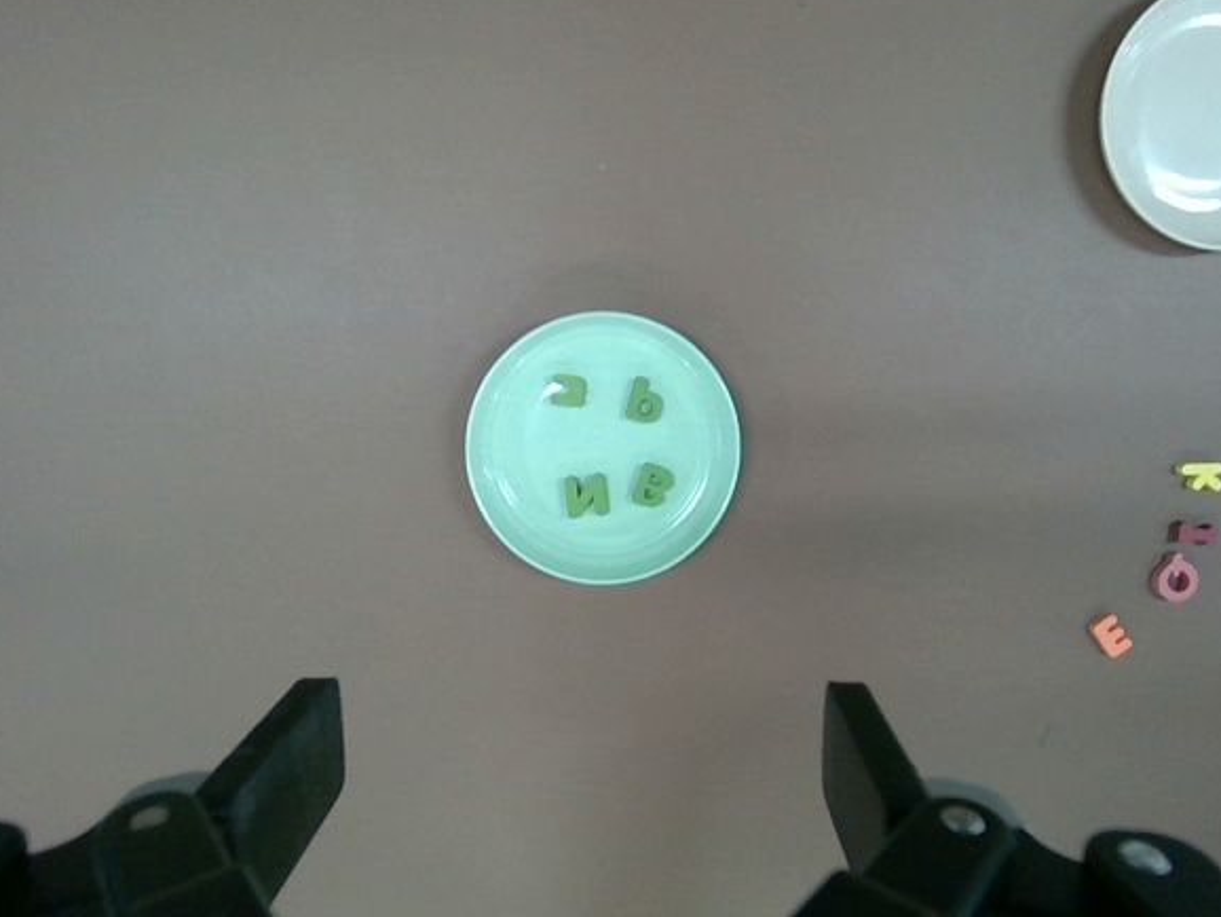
Let's figure out how wide the green plate at (505, 516) is.
Answer: About 20.2 cm
Work out how far the green plate at (505, 516) is from the camera's viewpoint.
Answer: About 60.9 cm
